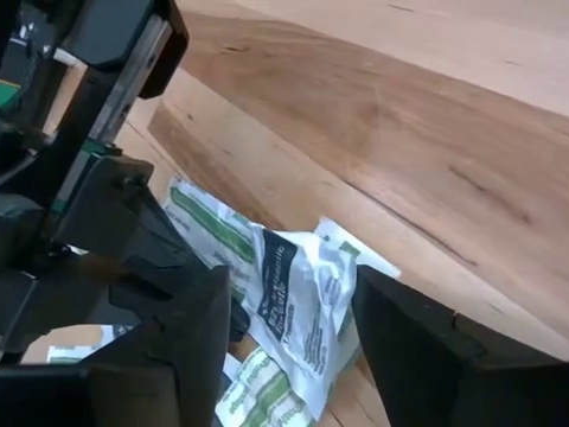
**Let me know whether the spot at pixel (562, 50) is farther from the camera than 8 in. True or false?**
false

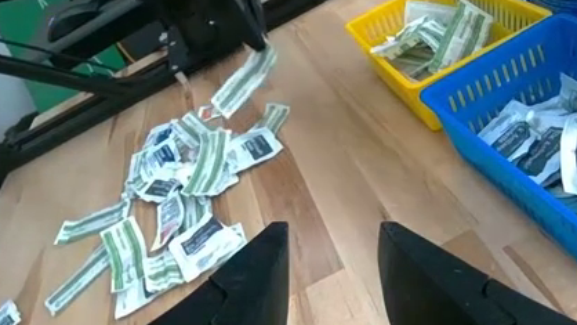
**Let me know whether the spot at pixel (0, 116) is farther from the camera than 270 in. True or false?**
false

